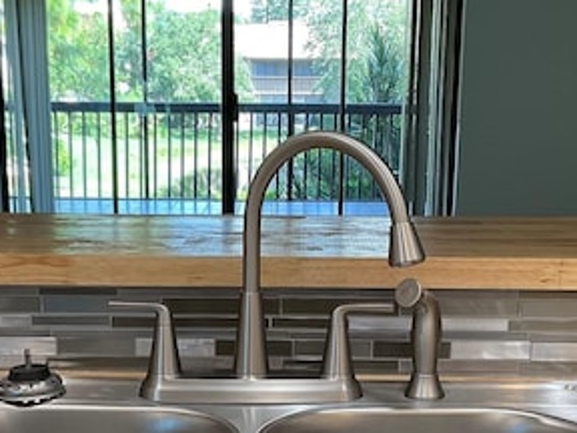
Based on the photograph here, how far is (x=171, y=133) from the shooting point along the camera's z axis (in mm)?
7366

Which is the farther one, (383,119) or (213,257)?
(383,119)

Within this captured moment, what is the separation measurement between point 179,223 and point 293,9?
18.7 feet

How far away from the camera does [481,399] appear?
3.94ft

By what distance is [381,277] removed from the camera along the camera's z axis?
49.2 inches

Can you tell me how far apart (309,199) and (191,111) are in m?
1.22

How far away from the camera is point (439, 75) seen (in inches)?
285

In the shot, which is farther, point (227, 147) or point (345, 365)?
point (227, 147)

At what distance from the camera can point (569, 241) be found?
4.65ft

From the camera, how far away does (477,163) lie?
23.4 ft

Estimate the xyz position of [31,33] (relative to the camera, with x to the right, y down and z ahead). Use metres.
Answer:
(-1.79, -1.27, 7.08)

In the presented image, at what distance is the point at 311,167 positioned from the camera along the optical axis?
7.94 meters

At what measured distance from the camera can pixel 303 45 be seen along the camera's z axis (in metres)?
7.28

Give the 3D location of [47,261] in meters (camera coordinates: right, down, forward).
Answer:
(-0.30, 0.06, 1.25)

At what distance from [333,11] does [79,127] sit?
2020 millimetres

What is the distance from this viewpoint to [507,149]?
7.13 m

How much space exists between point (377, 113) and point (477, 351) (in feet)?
20.4

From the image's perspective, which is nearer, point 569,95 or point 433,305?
point 433,305

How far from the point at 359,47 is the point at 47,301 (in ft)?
20.5

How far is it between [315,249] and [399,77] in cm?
616

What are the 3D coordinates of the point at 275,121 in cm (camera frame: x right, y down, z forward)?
(-10, -69, 736)
